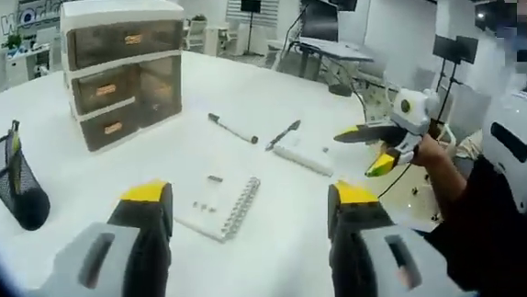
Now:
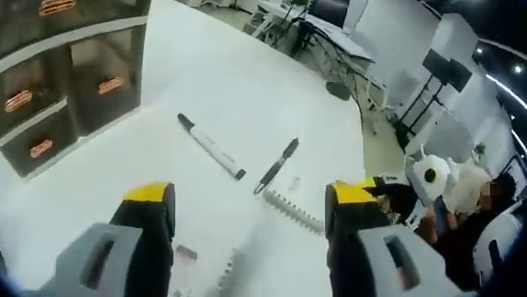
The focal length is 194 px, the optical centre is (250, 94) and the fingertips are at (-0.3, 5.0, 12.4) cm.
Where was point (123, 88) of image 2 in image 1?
[170, 97]
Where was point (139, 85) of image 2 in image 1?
[180, 97]
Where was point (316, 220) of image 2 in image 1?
[314, 162]
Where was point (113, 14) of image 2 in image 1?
[162, 48]
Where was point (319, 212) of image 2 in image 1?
[318, 159]
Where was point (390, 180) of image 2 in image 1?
[374, 125]
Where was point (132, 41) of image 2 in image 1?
[173, 66]
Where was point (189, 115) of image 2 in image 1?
[216, 113]
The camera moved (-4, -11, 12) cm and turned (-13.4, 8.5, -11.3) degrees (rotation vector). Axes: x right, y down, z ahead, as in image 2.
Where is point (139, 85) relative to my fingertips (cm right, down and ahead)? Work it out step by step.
Same point in image 1: (180, 97)
Lens distortion: large, but it mostly cancels out here
With the camera's turn undone = (180, 97) rotated by (13.4, -8.5, 11.3) degrees = (148, 31)
Parallax in y = 31 − 85 = -54 px
Pixels from centre = 31 − 94 = -63 px
Depth = (focal length × move down − pixels from centre × move ahead) / parallax = (194 × (-11) − (-63) × 12) / (-54) = (-2134 − (-756)) / (-54) = -1378 / (-54) = 25.5 cm
Right of the camera ≈ -16.6 cm
Down from the camera ≈ -1.3 cm
Offset = (right, down, depth) − fingertips = (-16.6, -1.3, 25.5) − (-0.3, 5.0, 12.4) = (-16.3, -6.3, 13.1) cm
Would the fingertips close on that exact spot? no
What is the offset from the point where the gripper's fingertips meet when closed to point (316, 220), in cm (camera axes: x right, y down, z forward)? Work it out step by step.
Same point in image 1: (314, 162)
Lens distortion: too large to triangulate
Depth ≈ 20.8 cm
Right of the camera ≈ 8.7 cm
Down from the camera ≈ 16.7 cm
Offset = (right, down, depth) − fingertips = (8.7, 16.7, 20.8) − (-0.3, 5.0, 12.4) = (9.0, 11.7, 8.4) cm
Would the fingertips close on that exact spot? no
